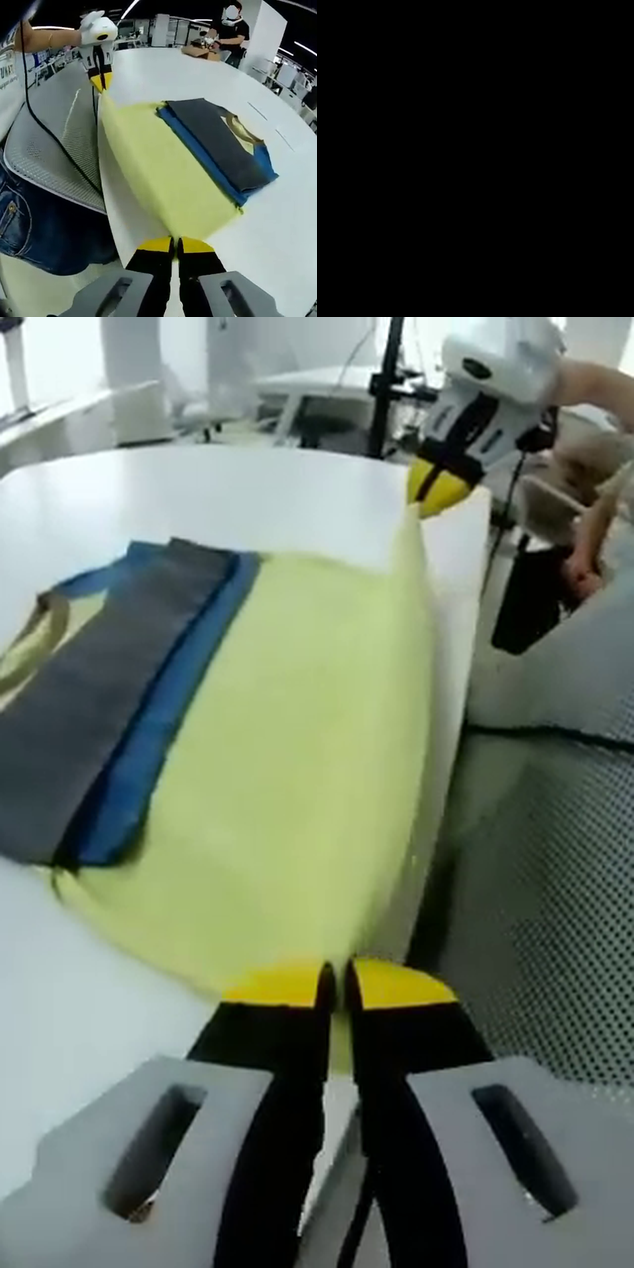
is point (271, 84) behind point (275, 210) depth-wise
Answer:
yes
is point (257, 226) behind point (150, 248) depth-wise
Answer:
yes
At what distance from the camera does point (167, 170) appear? Answer in a sentence.
Answer:
The distance from the camera to point (167, 170) is 239 mm.
